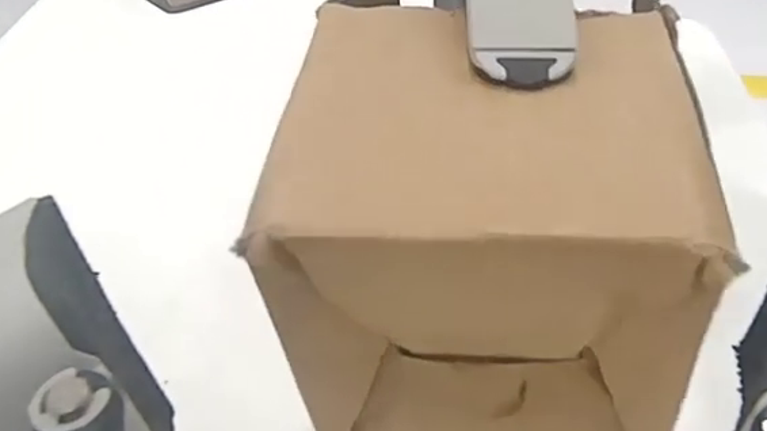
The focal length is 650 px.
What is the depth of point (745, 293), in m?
0.36
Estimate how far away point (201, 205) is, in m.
0.38
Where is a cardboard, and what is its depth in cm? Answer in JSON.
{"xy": [489, 275], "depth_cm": 10.3}
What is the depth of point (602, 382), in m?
0.13
